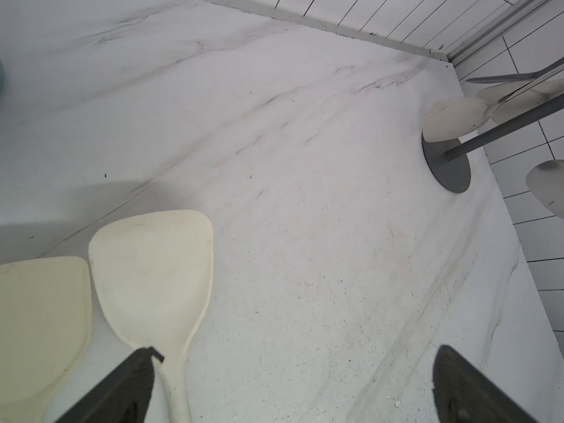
Quick one: depth of point (x=447, y=391)?

8.7 cm

which of point (x=48, y=70) and point (x=521, y=178) does the camera see from farther away

point (x=521, y=178)

Checking: how far is point (x=362, y=198) from my camera right now?

41.7 cm

Is the camera more than 15 cm away from point (x=139, y=333)?

yep

